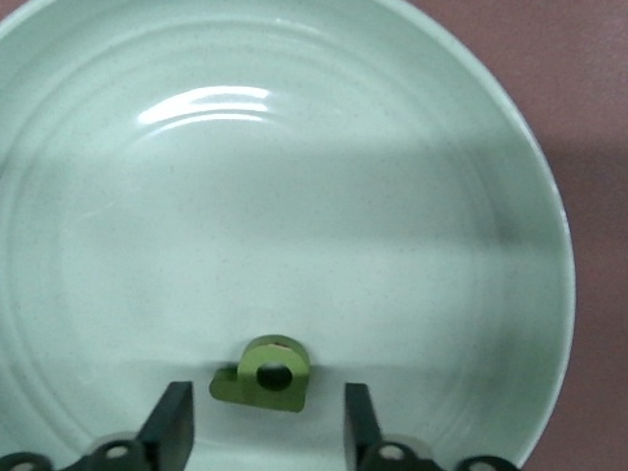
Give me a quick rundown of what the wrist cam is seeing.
A large pale green round dish fills most of the view, sitting on a reddish-brown surface. A small olive-green part with a rounded top and a hole lies in the dish near the bottom of the frame. Two black gripper fingers come in from the bottom edge, one on either side of the part.
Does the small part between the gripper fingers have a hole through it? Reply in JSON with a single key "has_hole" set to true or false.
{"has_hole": true}
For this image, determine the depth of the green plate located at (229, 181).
~0.157 m
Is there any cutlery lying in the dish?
No, there's no cutlery in it.
